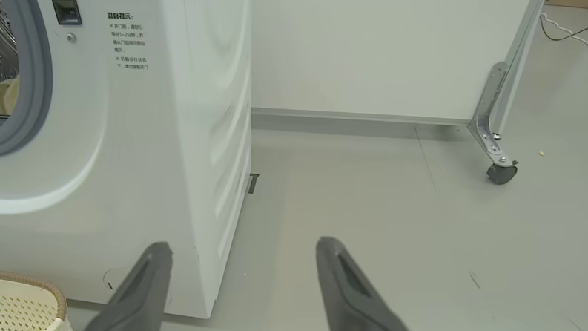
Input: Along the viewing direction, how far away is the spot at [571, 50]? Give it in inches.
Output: 67.0 inches
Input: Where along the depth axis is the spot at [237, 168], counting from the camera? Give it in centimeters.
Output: 66.7 centimeters
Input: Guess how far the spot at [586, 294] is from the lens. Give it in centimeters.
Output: 65.9 centimeters
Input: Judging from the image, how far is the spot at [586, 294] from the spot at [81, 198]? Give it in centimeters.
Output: 80.1 centimeters
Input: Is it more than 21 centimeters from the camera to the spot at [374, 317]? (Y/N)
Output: N
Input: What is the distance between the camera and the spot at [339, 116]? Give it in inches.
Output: 39.3 inches
